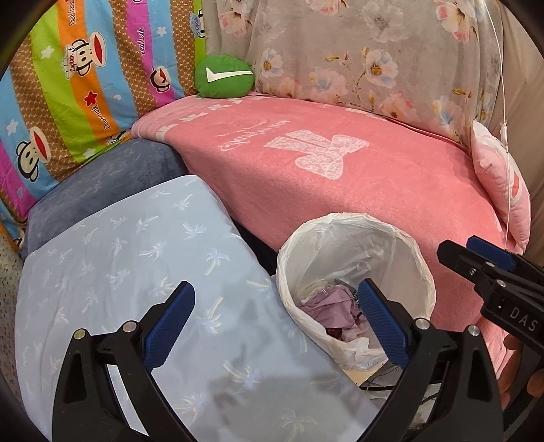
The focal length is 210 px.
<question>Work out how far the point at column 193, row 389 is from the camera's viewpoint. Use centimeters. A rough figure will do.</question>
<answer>Approx. 17 cm</answer>
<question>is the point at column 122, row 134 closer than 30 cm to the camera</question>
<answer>No</answer>
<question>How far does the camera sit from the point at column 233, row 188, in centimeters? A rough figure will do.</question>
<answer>Approx. 55 cm</answer>
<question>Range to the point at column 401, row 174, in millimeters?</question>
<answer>Approx. 437 mm</answer>
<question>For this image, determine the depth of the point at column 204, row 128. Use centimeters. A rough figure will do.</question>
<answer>Approx. 62 cm</answer>
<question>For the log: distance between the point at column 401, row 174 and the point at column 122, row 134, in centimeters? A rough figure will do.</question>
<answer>Approx. 117 cm</answer>
